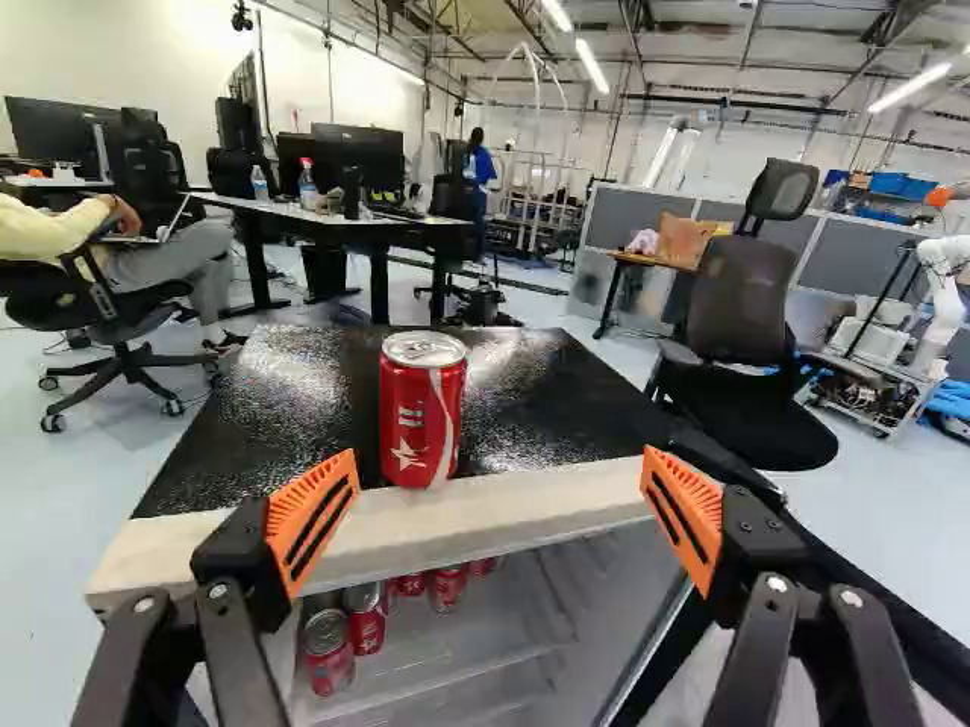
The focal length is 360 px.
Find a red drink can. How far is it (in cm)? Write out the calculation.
Position in the image: (328, 652)
Edge pixels: (321, 611), (335, 692)
Size in the image = √((335 - 321)² + (692 - 611)²) = 82 px
Real size ≈ 9.8 cm
Distance = focal length · real size / size in the image = 360 · 9.8 / 82 = 43.0 cm
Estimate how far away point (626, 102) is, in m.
6.34
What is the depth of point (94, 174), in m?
2.32
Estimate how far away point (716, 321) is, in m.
1.37
